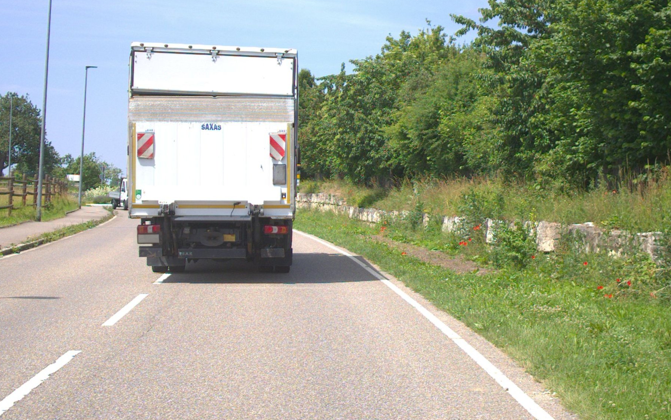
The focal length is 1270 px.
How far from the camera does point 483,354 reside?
11507mm

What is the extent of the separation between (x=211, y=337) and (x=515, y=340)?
298cm

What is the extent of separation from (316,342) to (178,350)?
1.44 m

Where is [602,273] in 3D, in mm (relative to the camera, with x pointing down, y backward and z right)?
(912, -18568, 3889)

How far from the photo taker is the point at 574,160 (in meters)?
30.2

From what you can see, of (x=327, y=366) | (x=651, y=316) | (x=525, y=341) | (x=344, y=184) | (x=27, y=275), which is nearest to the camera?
(x=327, y=366)

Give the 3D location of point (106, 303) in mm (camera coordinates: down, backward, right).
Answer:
(1149, -15769, -2844)

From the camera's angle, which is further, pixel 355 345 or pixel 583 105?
pixel 583 105

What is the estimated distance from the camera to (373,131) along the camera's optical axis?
168 feet

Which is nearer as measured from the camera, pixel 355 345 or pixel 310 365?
pixel 310 365

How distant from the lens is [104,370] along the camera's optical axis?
10.3 metres

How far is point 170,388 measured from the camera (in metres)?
9.37

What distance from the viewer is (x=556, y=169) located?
3030cm

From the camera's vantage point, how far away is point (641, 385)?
9256 millimetres

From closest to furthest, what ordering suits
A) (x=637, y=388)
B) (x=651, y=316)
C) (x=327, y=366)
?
1. (x=637, y=388)
2. (x=327, y=366)
3. (x=651, y=316)

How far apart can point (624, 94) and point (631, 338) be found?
11.2m

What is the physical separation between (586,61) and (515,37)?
9.37 m

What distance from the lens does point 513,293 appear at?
17.6 metres

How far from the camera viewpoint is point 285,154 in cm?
1891

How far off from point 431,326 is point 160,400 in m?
5.29

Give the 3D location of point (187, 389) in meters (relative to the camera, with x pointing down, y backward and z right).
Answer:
(1.33, -9.51, -1.10)

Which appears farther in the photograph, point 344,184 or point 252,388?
point 344,184

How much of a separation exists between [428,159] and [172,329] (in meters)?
35.3
